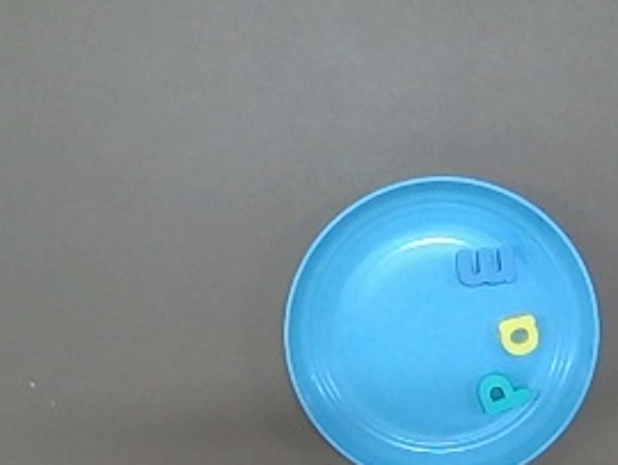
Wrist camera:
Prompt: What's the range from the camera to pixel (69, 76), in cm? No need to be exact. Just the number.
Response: 58

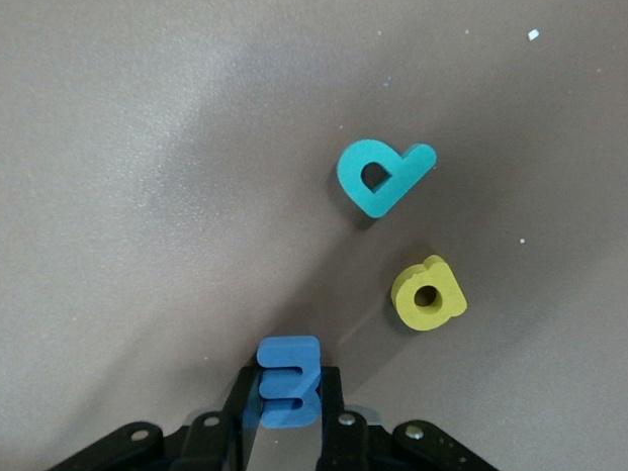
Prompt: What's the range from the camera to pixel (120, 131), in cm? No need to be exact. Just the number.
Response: 13

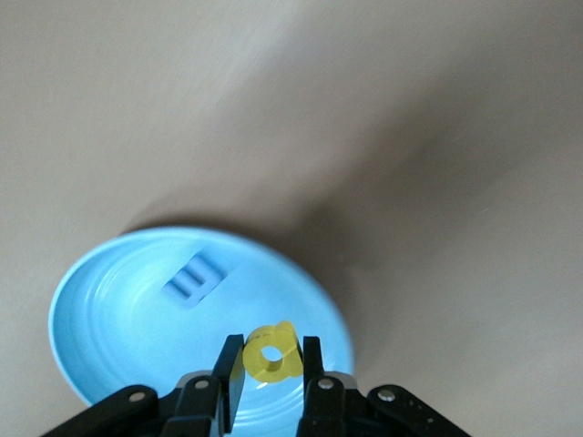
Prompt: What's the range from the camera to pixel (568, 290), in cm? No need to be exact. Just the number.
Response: 22

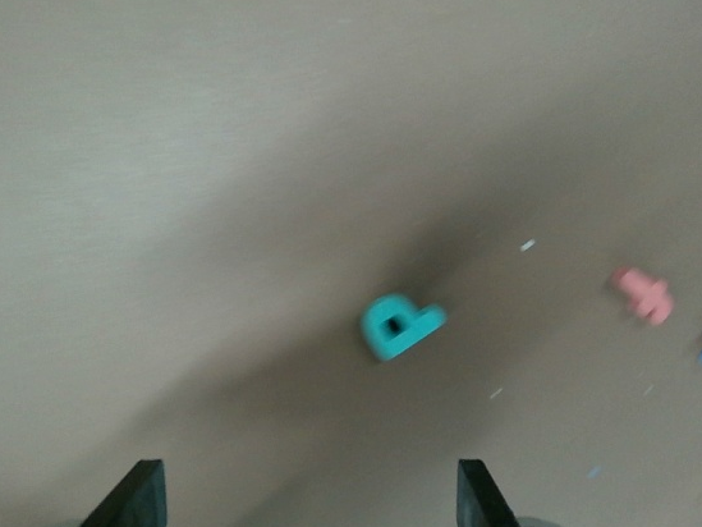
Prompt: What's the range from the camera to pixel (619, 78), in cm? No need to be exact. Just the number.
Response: 23

